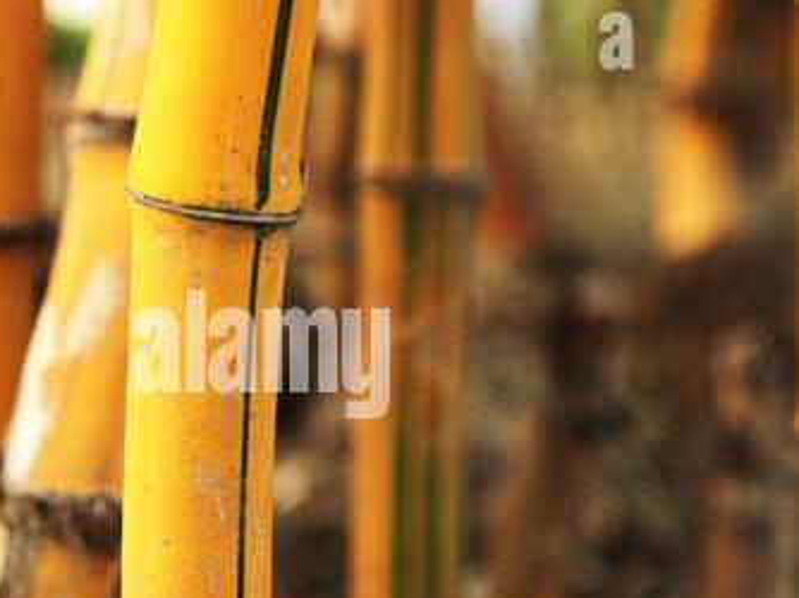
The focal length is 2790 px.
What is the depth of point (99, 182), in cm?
123.0
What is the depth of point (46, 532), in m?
1.219
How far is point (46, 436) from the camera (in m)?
1.217
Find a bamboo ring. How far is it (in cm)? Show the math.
Location: (218, 214)
Endpoints: (127, 197), (295, 223)
Size in the image = sqrt((295 - 127)**2 + (223 - 197)**2) = 170 px
Physical size ~ 6.3 cm
Depth = focal length * physical size / size in the image = 2790 * 6.3 / 170 = 103.4 cm
